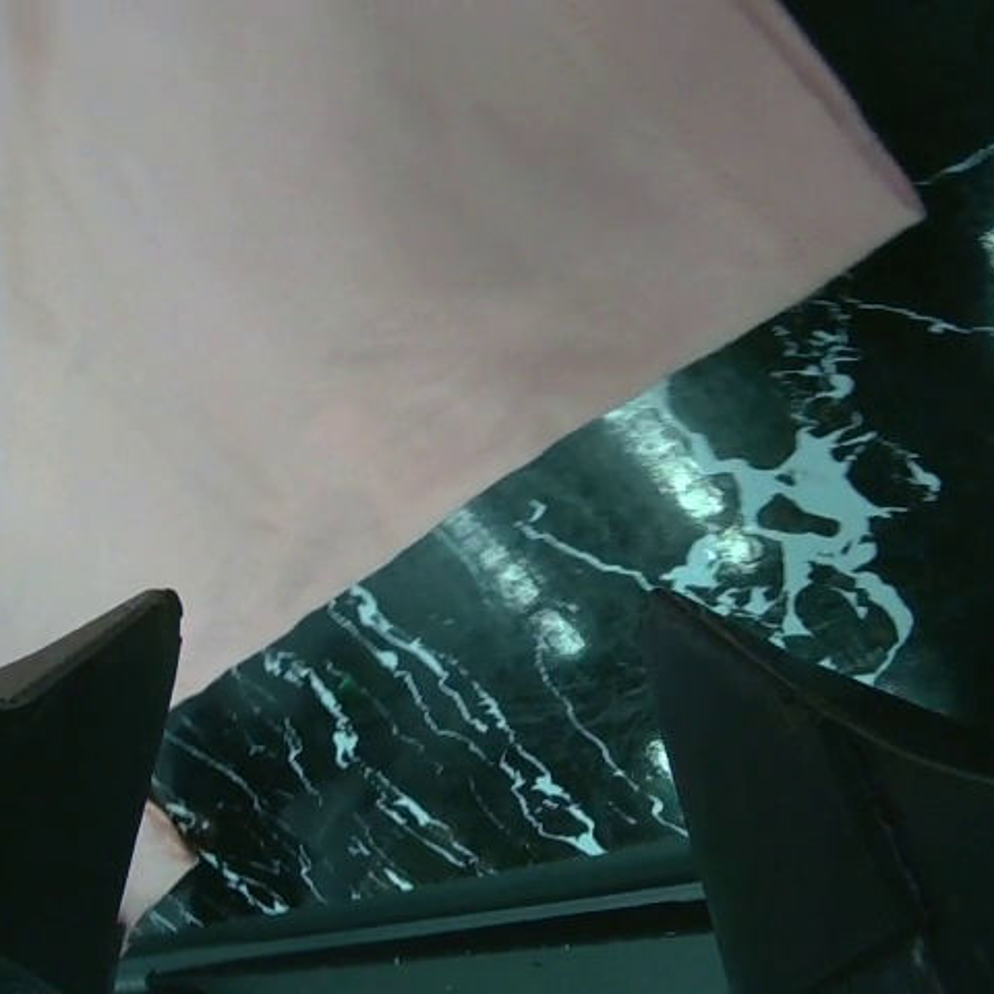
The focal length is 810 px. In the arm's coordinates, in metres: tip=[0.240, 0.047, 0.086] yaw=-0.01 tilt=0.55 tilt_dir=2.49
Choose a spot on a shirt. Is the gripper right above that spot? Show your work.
Shirt: at (268, 270)
Where the gripper would land: (537, 447)
Offset right in the picture ≈ -0.073 m
Offset up in the picture ≈ 0.038 m
Picture right, in the arm's axes = (cos(yaw), sin(yaw)) = (cos(-0.01), sin(-0.01)) = (1.000, -0.010)
Picture up, in the arm's axes = (-sin(yaw), cos(yaw)) = (0.010, 1.000)
Move = offset right * picture right + offset up * picture up = -0.073 * (1.000, -0.010) + 0.038 * (0.010, 1.000) = (-0.073, 0.039) m
Target = tip + move = (0.240, 0.047) + (-0.073, 0.039) = (0.167, 0.086) m
Length of the move = sqrt((-0.073)^2 + 0.039^2) = 0.083 m
Lined up (within 0.02 m)? 0.083 >= 0.02, so no
